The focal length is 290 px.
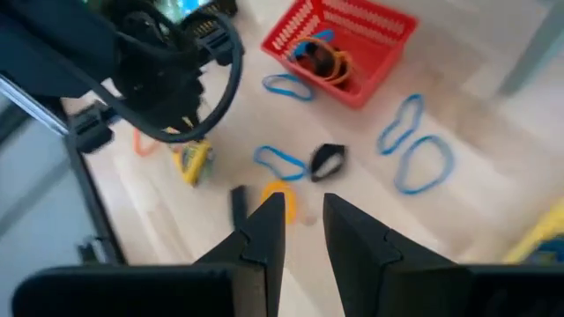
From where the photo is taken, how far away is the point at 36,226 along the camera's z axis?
0.485m

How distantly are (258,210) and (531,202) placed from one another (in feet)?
0.995

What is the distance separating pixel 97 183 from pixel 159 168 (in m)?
0.126

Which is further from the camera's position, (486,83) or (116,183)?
(116,183)

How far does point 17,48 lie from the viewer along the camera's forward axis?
0.149m

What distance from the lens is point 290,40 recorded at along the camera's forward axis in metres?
0.385

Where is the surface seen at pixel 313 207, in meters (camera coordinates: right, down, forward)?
(0.038, 0.059, 0.336)

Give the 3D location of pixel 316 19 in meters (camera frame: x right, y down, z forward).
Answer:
(0.050, -0.191, 0.397)

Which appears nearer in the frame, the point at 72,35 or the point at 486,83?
the point at 72,35

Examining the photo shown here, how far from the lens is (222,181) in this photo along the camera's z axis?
0.388 m

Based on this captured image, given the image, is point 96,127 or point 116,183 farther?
point 116,183

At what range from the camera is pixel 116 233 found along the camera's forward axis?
1.395 ft

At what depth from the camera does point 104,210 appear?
0.448m

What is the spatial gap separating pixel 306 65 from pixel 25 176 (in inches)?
22.28

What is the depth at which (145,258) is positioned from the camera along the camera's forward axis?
39.3 centimetres

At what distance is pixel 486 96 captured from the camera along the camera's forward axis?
0.308 metres

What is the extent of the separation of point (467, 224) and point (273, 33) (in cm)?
30.7
